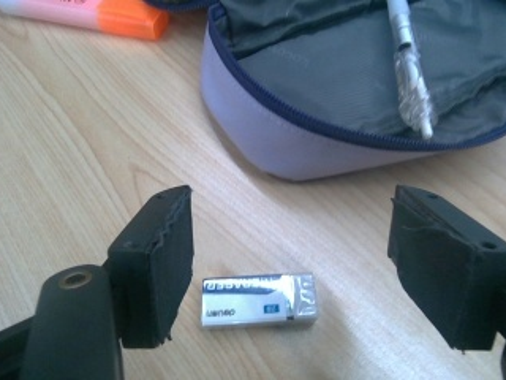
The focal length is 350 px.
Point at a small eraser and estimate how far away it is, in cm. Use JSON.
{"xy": [256, 300], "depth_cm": 12.7}
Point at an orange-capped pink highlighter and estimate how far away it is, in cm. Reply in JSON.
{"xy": [124, 18], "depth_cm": 21.9}
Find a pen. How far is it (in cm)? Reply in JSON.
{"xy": [416, 113], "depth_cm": 16.1}
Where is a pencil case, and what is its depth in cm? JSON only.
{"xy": [301, 86], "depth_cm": 19.0}
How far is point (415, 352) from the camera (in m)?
0.13
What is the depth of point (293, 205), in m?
0.16
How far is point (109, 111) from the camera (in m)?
0.19
